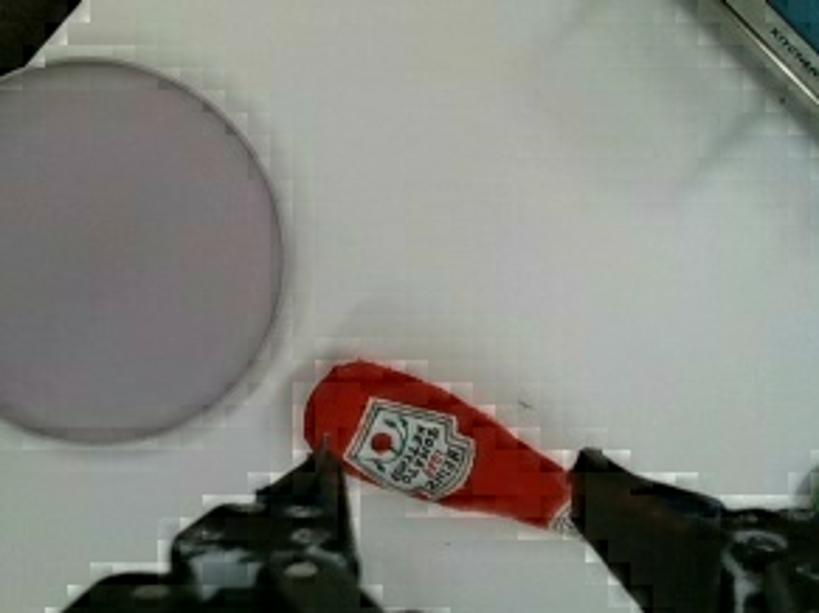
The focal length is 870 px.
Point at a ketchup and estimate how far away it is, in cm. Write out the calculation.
Location: (432, 454)
Edge pixels: (421, 499), (459, 396)
Size in pixels = √((459 − 421)² + (499 − 396)²) = 110 px
Actual size ≈ 7.0 cm
Depth = focal length × actual size / size in pixels = 870 × 7.0 / 110 = 55.4 cm
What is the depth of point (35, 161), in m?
0.55
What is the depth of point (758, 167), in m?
0.60
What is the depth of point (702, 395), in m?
0.59
